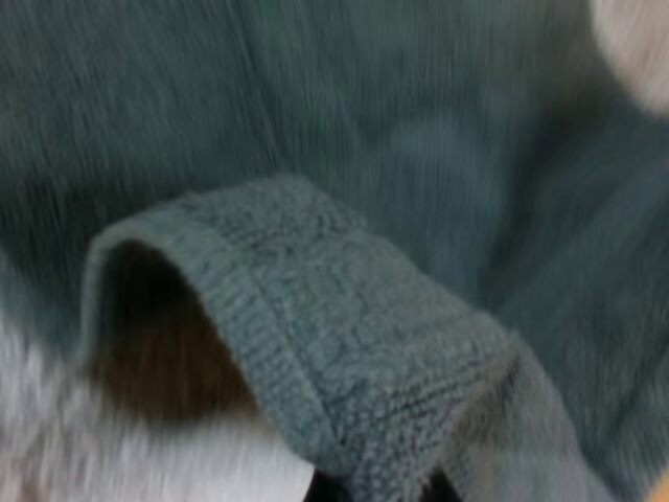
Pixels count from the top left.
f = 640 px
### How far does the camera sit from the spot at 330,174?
5.6 in

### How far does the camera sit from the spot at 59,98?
4.1 in

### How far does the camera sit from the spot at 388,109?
5.9 in

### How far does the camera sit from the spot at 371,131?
5.8 in

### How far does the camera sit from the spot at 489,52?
6.6 in

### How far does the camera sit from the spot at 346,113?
5.6 in

